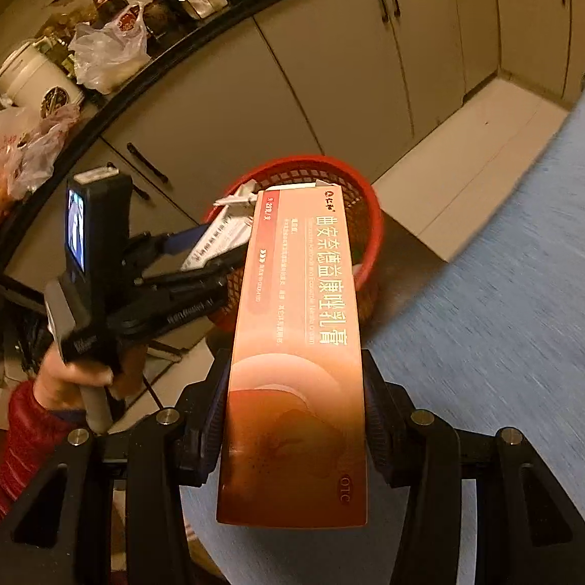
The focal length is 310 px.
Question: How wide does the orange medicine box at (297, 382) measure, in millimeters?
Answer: 45 mm

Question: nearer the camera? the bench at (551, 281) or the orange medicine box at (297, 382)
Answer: The orange medicine box

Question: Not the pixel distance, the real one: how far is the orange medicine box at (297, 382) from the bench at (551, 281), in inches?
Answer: 5.9 in

